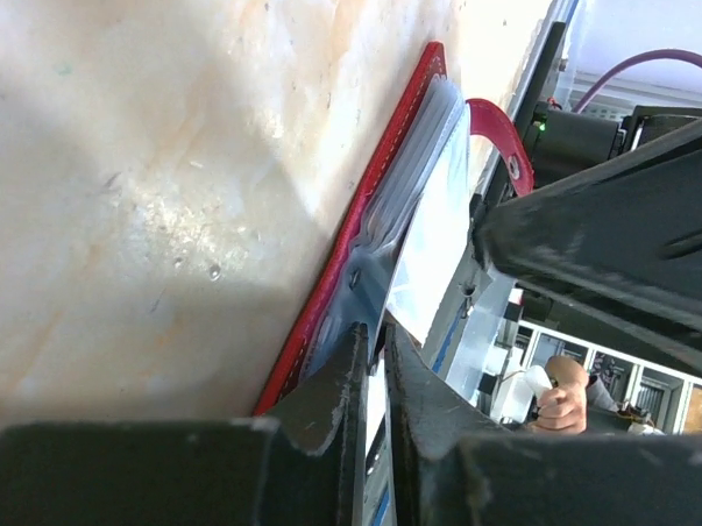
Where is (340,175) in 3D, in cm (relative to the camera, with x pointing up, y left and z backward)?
(2.2, 0.3, -12.8)

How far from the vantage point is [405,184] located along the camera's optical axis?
143 millimetres

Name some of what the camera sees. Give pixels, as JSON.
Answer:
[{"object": "raised clear sleeve", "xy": [433, 222]}]

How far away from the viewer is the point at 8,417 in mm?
63

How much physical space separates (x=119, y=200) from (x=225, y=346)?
0.141ft

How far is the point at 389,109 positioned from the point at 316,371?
0.079 meters

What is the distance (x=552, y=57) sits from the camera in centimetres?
36.9

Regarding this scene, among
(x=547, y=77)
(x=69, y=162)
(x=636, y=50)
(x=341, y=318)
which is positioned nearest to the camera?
(x=69, y=162)

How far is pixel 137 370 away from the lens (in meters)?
0.082

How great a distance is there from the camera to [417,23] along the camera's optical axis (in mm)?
142

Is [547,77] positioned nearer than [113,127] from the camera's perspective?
No

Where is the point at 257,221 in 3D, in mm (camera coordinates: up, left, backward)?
(8, 18, -100)

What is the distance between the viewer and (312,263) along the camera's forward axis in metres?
0.128

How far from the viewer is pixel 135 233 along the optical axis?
0.239 feet

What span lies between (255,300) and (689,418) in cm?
406.5

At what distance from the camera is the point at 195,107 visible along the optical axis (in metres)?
0.076

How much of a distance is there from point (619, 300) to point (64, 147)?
0.361 ft

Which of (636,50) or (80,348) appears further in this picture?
(636,50)
